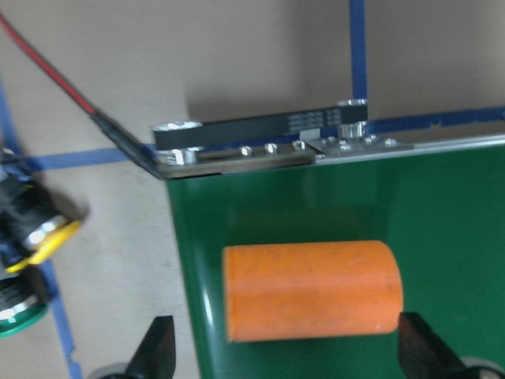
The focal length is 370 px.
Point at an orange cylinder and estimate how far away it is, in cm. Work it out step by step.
Pixel: (289, 291)
Edge pixels: (225, 294), (401, 284)
Span in pixels = sqrt((401 - 225)^2 + (294 - 284)^2) = 176 px
True span ≈ 9.3 cm
Distance = focal length * true span / span in pixels = 370 * 9.3 / 176 = 19.6 cm
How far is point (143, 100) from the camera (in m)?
0.261
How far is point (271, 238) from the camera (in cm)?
21.3
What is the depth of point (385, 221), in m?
0.212
